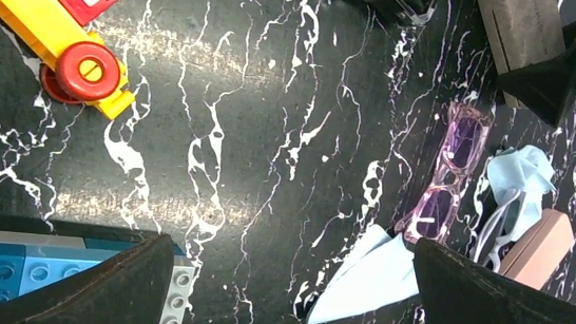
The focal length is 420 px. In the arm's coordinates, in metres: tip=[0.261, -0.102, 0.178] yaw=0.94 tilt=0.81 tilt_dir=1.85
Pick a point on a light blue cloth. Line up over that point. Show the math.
Light blue cloth: at (524, 170)
Spot straight below the gripper: (166, 168)
Gap right in the picture ~ 0.418 m
Gap up in the picture ~ -0.043 m
Picture right, in the arm's axes = (cos(yaw), sin(yaw)) = (cos(0.94), sin(0.94)) = (0.590, 0.808)
Picture up, in the arm's axes = (-sin(yaw), cos(yaw)) = (-0.808, 0.590)
Move = gap right * picture right + gap up * picture up = 0.418 * (0.590, 0.808) + (-0.043) * (-0.808, 0.590) = (0.281, 0.312) m
Target = tip + move = (0.261, -0.102) + (0.281, 0.312) = (0.542, 0.210) m
Length of the move = sqrt(0.281**2 + 0.312**2) = 0.420 m
Lined up before moving (within 0.02 m)? 0.420 >= 0.02, so no
